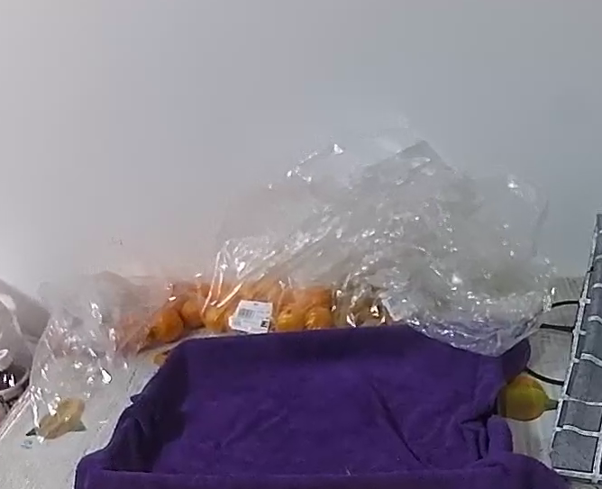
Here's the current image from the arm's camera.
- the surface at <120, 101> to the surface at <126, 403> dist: 15.7 inches
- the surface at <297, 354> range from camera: 21.9 inches
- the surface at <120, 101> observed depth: 28.7 inches
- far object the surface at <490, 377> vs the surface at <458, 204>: the surface at <458, 204>
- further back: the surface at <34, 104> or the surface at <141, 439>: the surface at <34, 104>
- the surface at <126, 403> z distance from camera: 22.7 inches
